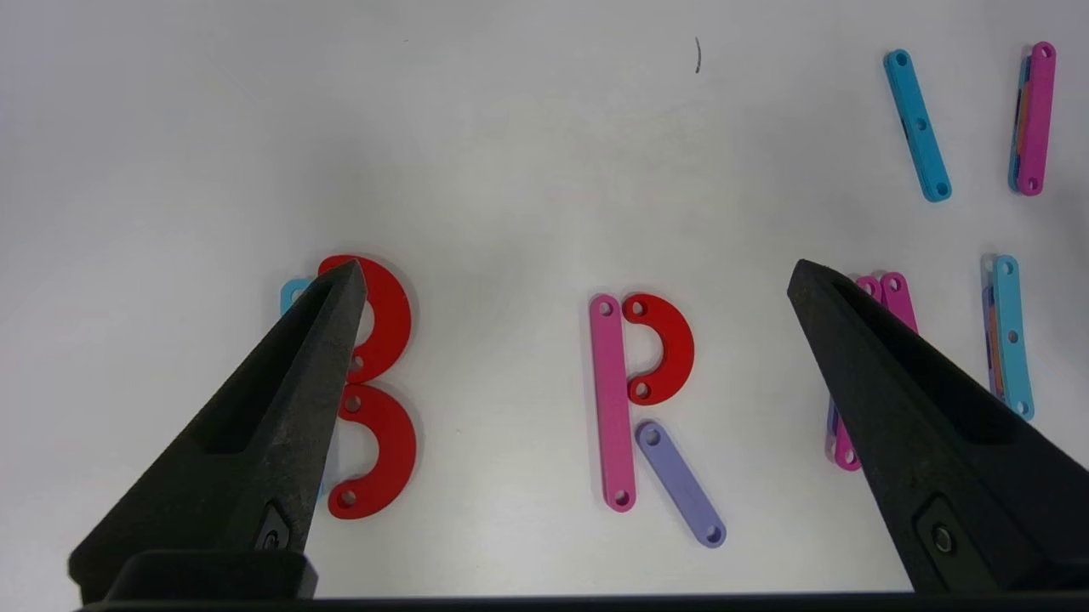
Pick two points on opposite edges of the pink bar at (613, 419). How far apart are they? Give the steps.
Real span ≈ 13.1 cm
Endpoints: (604, 295), (621, 512)
Span in pixels = √((621 - 604)² + (512 - 295)²) = 218 px
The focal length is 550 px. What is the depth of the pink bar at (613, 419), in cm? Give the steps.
Distance = focal length · real span / span in pixels = 550 · 13.1 / 218 = 33.1 cm
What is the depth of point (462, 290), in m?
0.33
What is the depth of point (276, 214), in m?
0.31
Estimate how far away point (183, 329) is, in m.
0.30
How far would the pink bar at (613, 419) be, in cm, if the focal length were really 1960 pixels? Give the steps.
Distance = focal length · real span / span in pixels = 1960 · 13.1 / 218 = 117.8 cm
